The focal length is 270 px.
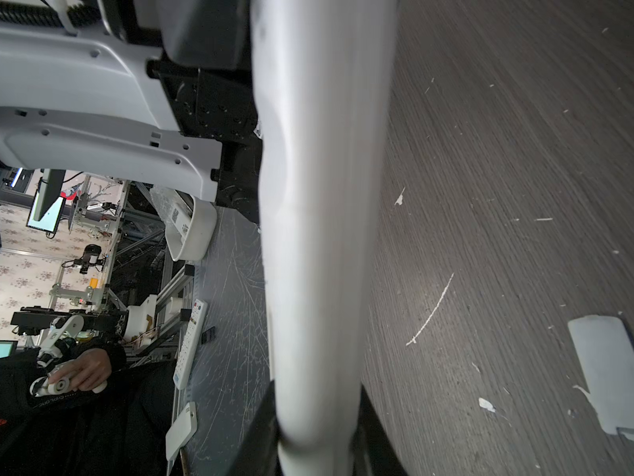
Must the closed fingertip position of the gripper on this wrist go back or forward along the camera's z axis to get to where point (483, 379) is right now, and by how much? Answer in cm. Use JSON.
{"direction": "forward", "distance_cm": 11.3}

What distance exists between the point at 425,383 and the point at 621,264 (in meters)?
0.159

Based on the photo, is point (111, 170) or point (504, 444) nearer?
point (504, 444)

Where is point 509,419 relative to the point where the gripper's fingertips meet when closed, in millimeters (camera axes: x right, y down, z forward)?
(140, 70, 97)

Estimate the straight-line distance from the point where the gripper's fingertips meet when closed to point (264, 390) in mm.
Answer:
351

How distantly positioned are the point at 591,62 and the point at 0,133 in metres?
0.473

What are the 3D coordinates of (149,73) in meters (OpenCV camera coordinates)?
(-0.120, -0.110, 0.190)

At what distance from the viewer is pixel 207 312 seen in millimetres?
606

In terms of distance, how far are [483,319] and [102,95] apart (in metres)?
0.337

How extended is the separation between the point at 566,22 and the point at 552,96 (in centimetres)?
6.1

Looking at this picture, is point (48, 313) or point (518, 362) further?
point (48, 313)

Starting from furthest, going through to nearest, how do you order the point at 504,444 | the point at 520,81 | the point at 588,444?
the point at 520,81, the point at 504,444, the point at 588,444

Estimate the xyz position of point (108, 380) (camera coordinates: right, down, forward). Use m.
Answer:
(-0.650, 0.418, 0.819)

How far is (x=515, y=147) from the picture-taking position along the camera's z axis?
22.7cm

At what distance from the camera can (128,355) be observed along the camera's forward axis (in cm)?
90.0

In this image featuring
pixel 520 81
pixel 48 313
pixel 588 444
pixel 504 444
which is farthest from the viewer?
pixel 48 313

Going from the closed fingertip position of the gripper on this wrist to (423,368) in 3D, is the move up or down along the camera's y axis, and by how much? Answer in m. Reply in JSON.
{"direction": "down", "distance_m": 0.060}

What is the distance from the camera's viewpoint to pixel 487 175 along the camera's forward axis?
0.239 metres

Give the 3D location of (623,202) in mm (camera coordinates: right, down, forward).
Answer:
(199, -21, 175)

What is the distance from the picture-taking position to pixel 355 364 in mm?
57

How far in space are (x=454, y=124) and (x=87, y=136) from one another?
13.93 inches

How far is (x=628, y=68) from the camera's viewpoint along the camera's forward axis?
187 millimetres

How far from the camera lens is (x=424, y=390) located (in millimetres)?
237

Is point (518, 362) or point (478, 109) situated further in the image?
point (478, 109)

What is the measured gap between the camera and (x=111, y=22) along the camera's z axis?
0.087 metres

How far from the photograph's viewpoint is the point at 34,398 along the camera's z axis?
681 mm

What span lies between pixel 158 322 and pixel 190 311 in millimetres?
270
